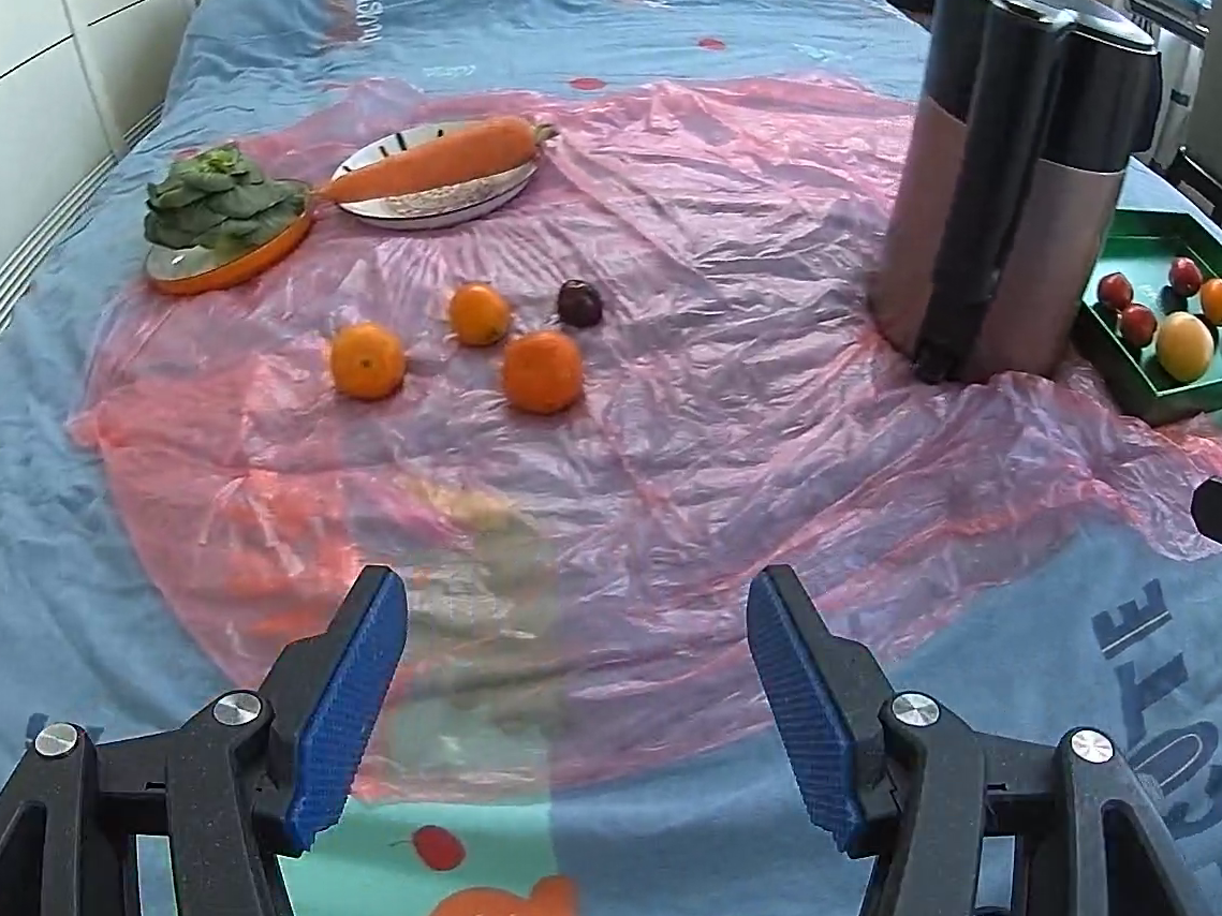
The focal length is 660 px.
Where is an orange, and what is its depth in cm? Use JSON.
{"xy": [541, 364], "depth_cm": 34.8}
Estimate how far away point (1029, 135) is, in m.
0.207
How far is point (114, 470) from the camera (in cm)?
33.2
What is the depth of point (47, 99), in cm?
86.0
